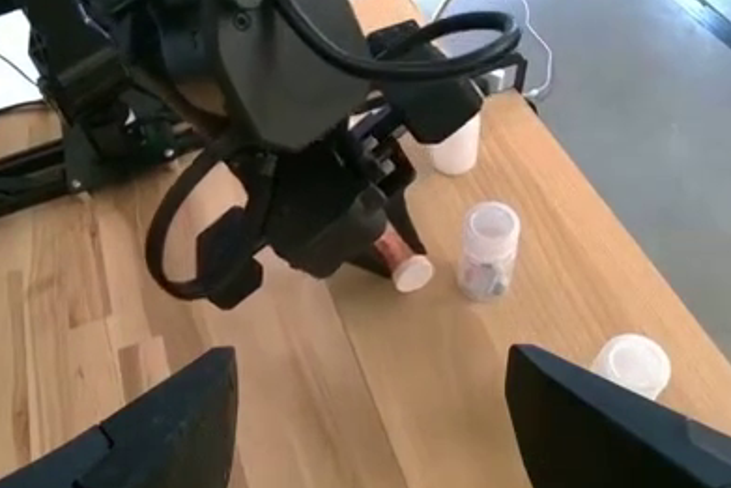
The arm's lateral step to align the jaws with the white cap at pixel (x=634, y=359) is 5 inches to the right.
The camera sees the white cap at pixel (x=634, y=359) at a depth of 11 inches.
